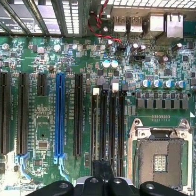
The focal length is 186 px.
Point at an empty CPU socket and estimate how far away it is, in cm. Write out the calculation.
Pixel: (162, 160)
Opposite edges: (138, 162), (181, 162)
Size in pixels = 181 − 138 = 43 px
Physical size ≈ 5.0 cm
Distance = focal length × physical size / size in pixels = 186 × 5.0 / 43 = 21.6 cm
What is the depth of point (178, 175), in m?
0.21
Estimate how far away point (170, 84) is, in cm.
20.9
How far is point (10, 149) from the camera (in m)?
0.21
